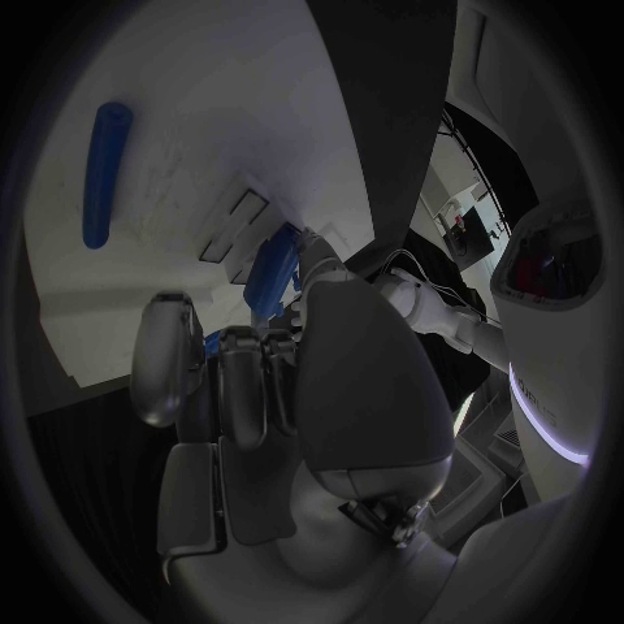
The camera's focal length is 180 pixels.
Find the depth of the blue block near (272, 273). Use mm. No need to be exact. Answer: 124 millimetres
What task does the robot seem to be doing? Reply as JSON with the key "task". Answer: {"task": "Handling or sorting blue objects on a white table"}
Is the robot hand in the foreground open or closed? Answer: It looks partly open
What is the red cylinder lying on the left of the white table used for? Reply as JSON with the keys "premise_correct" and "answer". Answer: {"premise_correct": false, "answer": "The cylinder on the left of the table is blue, not red, and its use isn't clear from the photo."}
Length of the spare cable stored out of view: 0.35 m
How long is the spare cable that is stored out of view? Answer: 0.35 m
